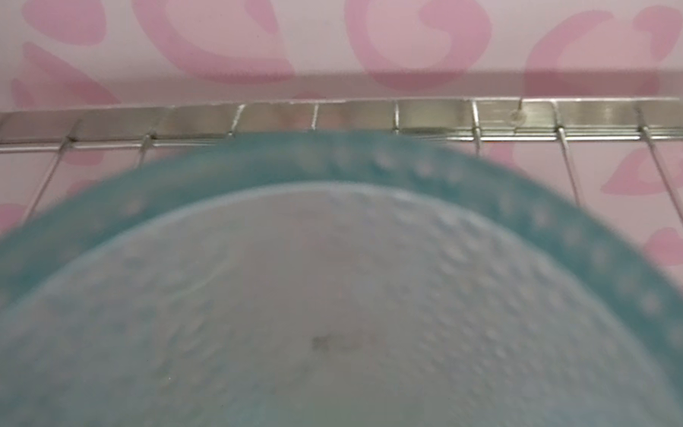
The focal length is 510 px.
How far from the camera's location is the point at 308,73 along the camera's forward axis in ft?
0.732

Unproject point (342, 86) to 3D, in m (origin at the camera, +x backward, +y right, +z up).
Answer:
(-0.226, 0.001, 0.053)

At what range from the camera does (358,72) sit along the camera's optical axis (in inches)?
8.63

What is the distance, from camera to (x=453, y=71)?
21.3 cm

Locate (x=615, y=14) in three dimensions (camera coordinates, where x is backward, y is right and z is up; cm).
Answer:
(-18.5, 10.8, 7.3)

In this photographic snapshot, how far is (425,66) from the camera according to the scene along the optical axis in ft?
0.699

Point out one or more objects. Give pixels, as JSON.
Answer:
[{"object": "teal cup", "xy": [286, 412]}]

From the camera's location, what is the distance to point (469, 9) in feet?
0.633

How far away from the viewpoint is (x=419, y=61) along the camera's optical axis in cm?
21.2

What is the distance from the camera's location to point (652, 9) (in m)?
0.182

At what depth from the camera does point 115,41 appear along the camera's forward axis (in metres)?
0.224

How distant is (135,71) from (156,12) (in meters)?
0.031
